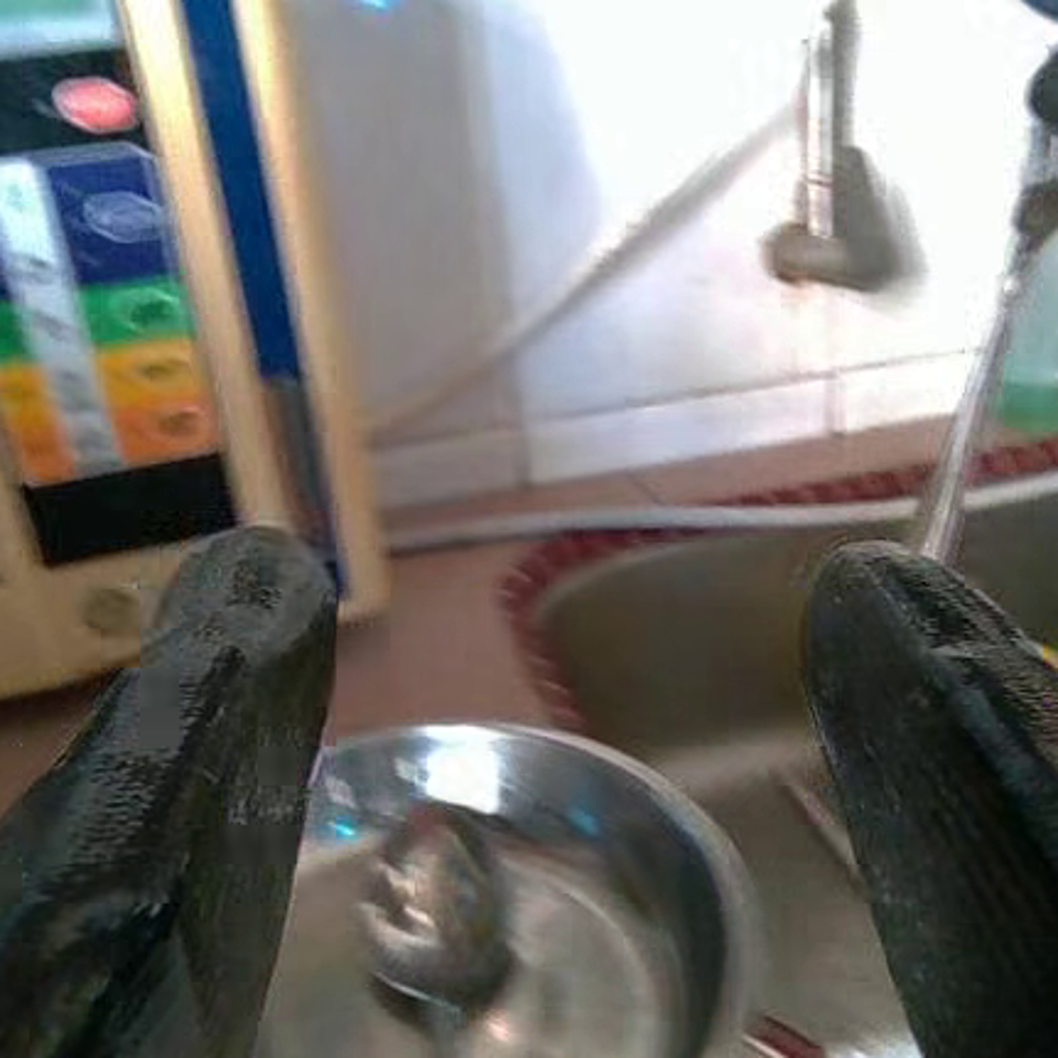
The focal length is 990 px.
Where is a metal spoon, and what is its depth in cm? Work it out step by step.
Location: (435, 904)
Opposite edges: (374, 973), (506, 968)
Size in pixels = √((506 - 374)² + (973 - 968)²) = 132 px
Physical size ≈ 3.3 cm
Distance = focal length × physical size / size in pixels = 990 × 3.3 / 132 = 24.8 cm
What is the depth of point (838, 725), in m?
0.10
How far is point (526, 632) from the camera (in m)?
0.42
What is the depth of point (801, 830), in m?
0.51
